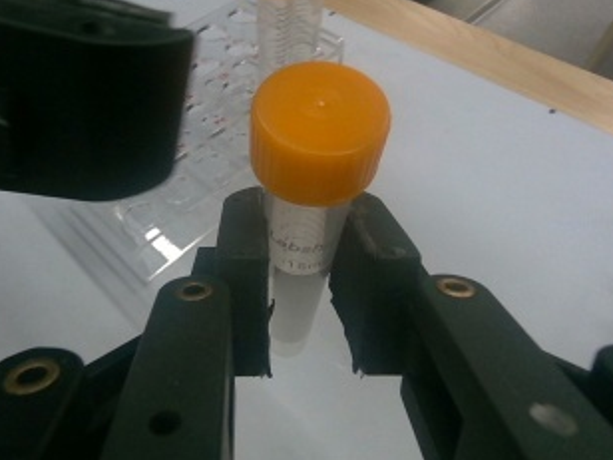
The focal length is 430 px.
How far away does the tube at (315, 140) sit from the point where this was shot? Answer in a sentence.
The image puts the tube at (315, 140) at a depth of 51 millimetres.
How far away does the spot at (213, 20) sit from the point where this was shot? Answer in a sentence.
The image puts the spot at (213, 20) at a depth of 249 millimetres.
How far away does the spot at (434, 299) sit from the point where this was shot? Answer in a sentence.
The image puts the spot at (434, 299) at a depth of 72 millimetres.
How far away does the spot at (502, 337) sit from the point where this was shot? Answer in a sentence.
The image puts the spot at (502, 337) at a depth of 63 millimetres.
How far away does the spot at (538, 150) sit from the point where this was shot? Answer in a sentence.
The image puts the spot at (538, 150) at a depth of 302 millimetres.
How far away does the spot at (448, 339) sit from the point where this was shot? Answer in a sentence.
The image puts the spot at (448, 339) at a depth of 64 millimetres.
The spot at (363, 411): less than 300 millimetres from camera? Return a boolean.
true
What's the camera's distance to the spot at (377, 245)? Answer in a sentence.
The spot at (377, 245) appears at a camera distance of 77 millimetres.
